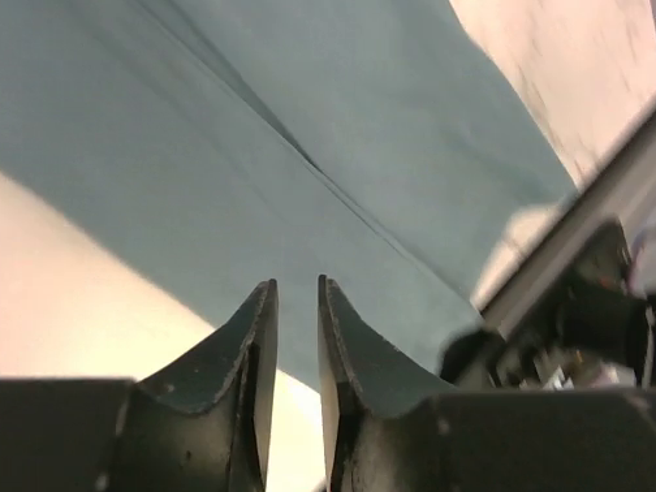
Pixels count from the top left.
Input: Depth to the spot at pixel 572,180, please.
[A] 44.7 cm
[B] 23.6 cm
Output: A
Input: Checking: how far is the spot at pixel 246,176 from the spot at pixel 572,180?
[A] 46.1 cm
[B] 30.9 cm
Output: B
Input: Find the distance between the spot at pixel 246,176 and the camera.
[A] 12.8 cm
[B] 27.0 cm
Output: B
Input: If I'm looking through this camera, how far away is the spot at pixel 484,59?
[A] 36.1 cm
[B] 18.9 cm
[C] 69.0 cm
Output: A
Input: How far does the camera sit from the spot at pixel 437,147?
[A] 16.9 cm
[B] 72.1 cm
[C] 34.9 cm
[D] 8.2 cm
Output: C
Input: How much distance separates the camera from the spot at pixel 380,461?
[A] 10.8 cm
[B] 2.4 cm
[C] 5.1 cm
[D] 22.7 cm
Output: C
Input: Now find how far the spot at pixel 437,147 is from the spot at pixel 484,59.
[A] 12.1 cm
[B] 7.6 cm
[C] 4.7 cm
Output: B
